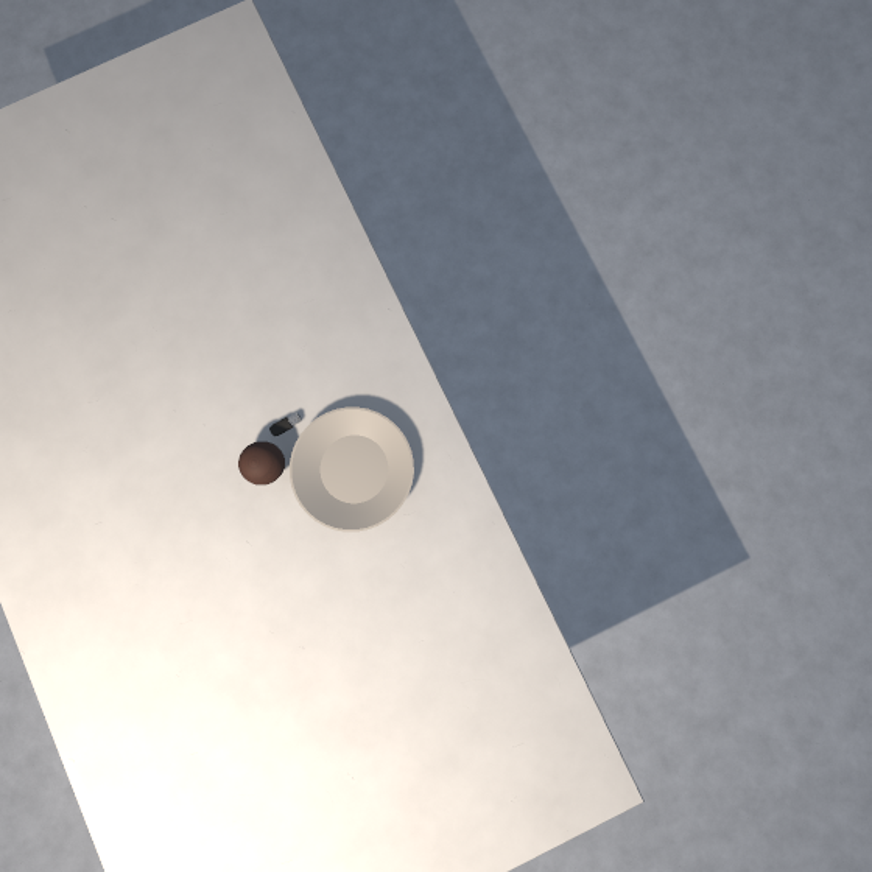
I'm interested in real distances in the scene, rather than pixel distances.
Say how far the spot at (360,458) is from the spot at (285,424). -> approx. 11 centimeters
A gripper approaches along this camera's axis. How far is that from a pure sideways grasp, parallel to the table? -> approx. 85 deg
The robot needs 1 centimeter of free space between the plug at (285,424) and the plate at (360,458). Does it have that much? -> yes
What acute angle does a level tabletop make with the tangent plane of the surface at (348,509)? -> approx. 27 deg
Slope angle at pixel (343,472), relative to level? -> approx. 0 deg
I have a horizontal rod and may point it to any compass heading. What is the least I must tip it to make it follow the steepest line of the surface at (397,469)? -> approx. 30 deg
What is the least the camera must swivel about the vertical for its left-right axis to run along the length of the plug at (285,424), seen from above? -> approx. 30 deg
